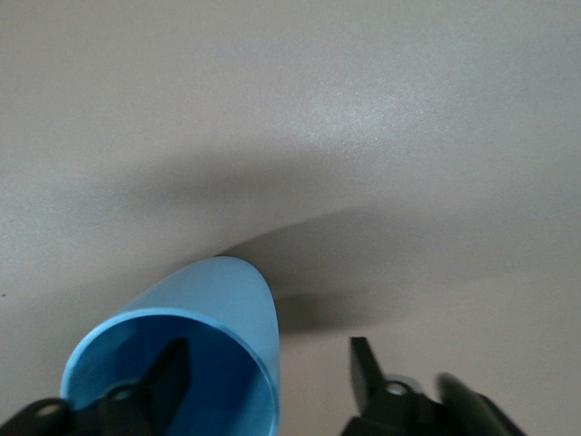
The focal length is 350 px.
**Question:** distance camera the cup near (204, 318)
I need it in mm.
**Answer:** 125

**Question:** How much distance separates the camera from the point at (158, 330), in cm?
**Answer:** 18.2

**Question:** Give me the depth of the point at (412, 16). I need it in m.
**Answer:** 0.199

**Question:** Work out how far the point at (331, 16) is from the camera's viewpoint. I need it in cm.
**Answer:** 20.1

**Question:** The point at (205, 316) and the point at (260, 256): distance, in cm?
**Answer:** 10.3

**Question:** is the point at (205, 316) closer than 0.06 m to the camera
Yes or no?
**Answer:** No.

